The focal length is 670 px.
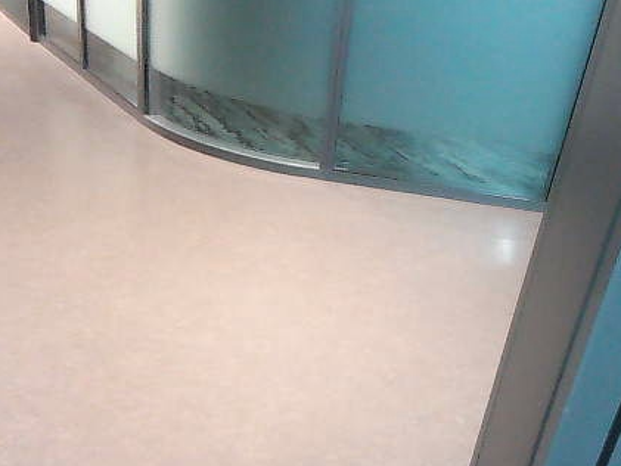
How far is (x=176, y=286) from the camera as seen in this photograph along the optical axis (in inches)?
66.13

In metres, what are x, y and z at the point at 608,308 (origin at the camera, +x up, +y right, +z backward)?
(-0.028, 0.108, -0.233)

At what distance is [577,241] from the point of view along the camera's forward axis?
0.264 metres

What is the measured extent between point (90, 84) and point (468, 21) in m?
1.628

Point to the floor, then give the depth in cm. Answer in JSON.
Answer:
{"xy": [168, 348], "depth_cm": 146.5}

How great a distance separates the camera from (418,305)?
1729 mm

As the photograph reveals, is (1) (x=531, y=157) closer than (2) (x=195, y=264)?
No

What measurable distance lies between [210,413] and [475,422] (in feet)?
1.767

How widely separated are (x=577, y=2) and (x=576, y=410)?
86.27 inches

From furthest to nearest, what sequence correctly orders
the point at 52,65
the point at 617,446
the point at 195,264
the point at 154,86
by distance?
the point at 52,65 → the point at 154,86 → the point at 195,264 → the point at 617,446

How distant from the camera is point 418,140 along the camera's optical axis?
238.3 centimetres

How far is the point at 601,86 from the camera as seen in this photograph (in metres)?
0.263

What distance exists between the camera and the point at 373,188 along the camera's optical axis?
2392mm

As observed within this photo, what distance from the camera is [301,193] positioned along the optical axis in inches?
89.21

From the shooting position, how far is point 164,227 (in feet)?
6.348

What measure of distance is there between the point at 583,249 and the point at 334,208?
1.933m

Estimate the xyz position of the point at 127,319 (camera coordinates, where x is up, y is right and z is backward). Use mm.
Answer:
(-193, -403, -1541)

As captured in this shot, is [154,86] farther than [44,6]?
No
